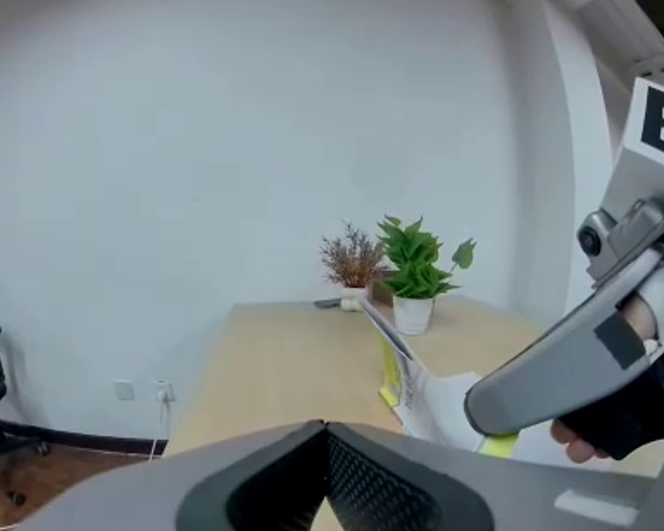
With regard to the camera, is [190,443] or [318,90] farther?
[318,90]

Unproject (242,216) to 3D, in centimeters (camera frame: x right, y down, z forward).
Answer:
(-33.2, -18.8, 93.7)

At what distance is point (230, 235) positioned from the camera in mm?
934

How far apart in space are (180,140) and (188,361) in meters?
0.87

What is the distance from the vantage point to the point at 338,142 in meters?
0.99

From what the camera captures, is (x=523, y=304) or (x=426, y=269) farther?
(x=523, y=304)

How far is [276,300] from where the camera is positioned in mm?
991

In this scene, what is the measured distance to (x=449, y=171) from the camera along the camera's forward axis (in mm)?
1116

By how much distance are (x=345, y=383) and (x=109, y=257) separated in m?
1.02

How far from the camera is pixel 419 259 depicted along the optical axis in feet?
2.02

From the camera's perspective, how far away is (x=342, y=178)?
3.314 feet

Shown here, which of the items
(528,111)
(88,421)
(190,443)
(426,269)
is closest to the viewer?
(190,443)

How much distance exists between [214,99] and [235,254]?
23.98 inches

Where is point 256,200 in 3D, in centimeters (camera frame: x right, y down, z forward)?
(-28.1, -24.6, 94.4)

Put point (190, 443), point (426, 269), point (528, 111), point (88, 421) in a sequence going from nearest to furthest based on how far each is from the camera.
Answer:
point (190, 443) → point (426, 269) → point (88, 421) → point (528, 111)

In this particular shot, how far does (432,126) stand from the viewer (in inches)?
42.41

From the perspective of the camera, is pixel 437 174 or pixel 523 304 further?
pixel 523 304

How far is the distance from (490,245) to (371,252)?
2.504ft

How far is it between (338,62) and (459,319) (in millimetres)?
1095

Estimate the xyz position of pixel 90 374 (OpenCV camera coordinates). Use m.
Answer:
(-1.082, 0.463, 0.829)

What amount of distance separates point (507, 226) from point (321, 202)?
38.40 inches

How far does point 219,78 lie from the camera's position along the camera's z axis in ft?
2.82

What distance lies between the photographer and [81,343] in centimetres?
81.4
